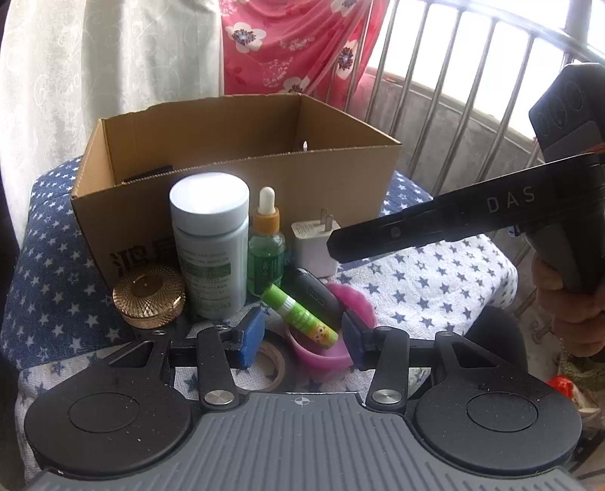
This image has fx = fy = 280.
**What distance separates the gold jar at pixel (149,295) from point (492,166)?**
1.032m.

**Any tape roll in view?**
Yes.

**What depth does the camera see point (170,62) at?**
0.804m.

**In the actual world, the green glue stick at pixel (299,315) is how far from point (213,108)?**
0.310m.

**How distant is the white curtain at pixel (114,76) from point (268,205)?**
0.889m.

